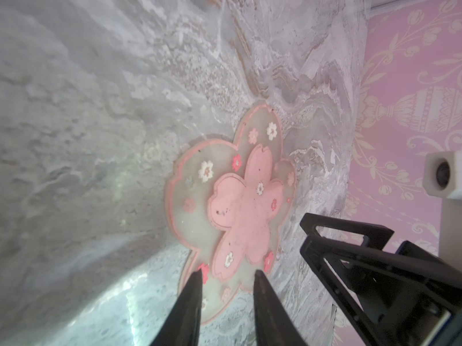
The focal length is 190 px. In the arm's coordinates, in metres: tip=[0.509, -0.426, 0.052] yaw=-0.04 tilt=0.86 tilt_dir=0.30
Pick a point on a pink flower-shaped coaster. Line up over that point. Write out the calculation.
Pink flower-shaped coaster: pixel (231, 188)
Where the gripper would land: (187, 253)
Offset right in the image ≈ 0.038 m
Offset up in the image ≈ 0.030 m
Image right, in the arm's axes = (cos(yaw), sin(yaw)) = (cos(-0.04), sin(-0.04)) = (0.999, -0.040)
Image up, in the arm's axes = (-sin(yaw), cos(yaw)) = (0.040, 0.999)
Move = offset right × image right + offset up × image up = 0.038 × (0.999, -0.040) + 0.030 × (0.040, 0.999) = (0.039, 0.028) m
Target = tip + move = (0.509, -0.426) + (0.039, 0.028) = (0.548, -0.398) m
Distance to move = √(0.039² + 0.028²) = 0.048 m
Lined up before the move (within 0.02 m)? 0.048 ≥ 0.02, so no
